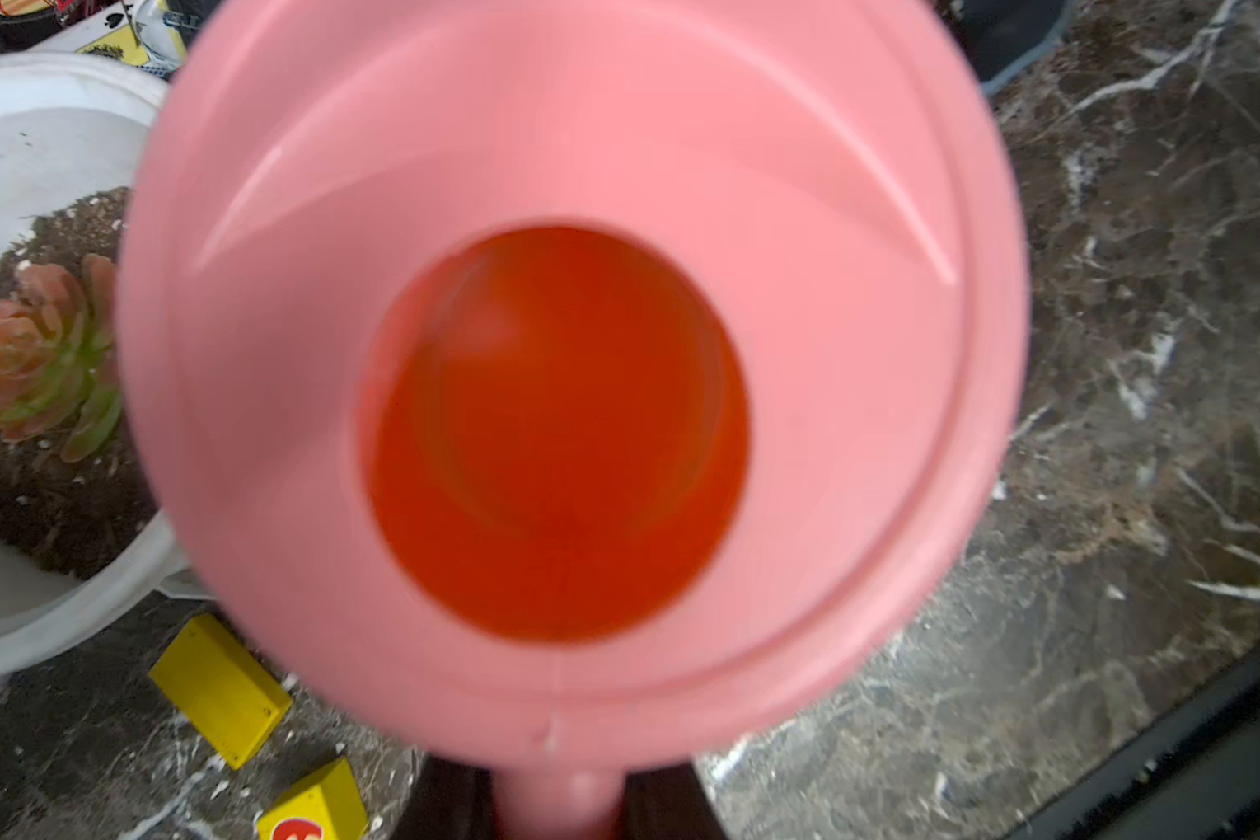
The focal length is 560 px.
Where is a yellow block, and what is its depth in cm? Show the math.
Location: (212, 678)
Opposite edges: (175, 639), (267, 738)
Apparent size = sqrt((267 - 175)^2 + (738 - 639)^2) = 135 px
True size ≈ 6.1 cm
Distance from the camera = focal length * true size / apparent size = 560 * 6.1 / 135 = 25.3 cm
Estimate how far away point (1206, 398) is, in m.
0.259
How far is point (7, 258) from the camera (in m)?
0.207
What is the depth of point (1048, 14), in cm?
17.0
